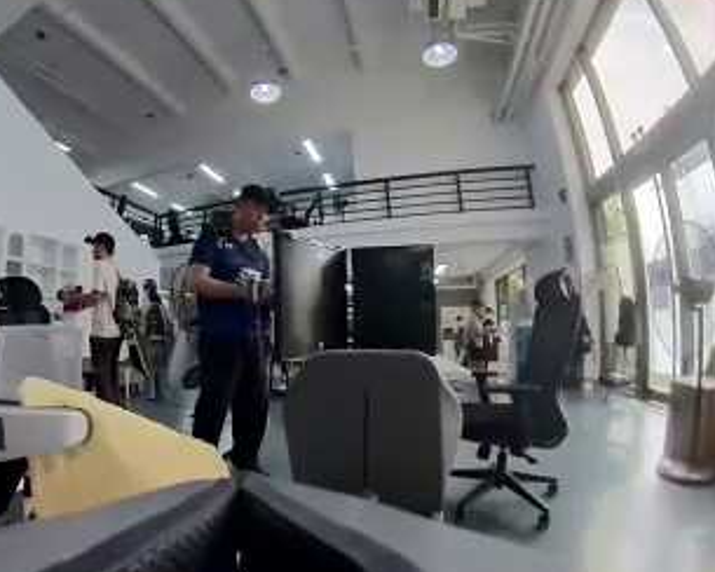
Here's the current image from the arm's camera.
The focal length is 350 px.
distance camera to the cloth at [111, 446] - 0.17 m
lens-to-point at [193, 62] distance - 5.26 m
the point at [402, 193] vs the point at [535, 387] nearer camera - the point at [535, 387]
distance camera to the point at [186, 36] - 4.53 m
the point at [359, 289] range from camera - 1.52 m
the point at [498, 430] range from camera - 1.64 m
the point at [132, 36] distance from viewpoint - 4.30 m
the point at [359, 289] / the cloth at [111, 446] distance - 1.36 m
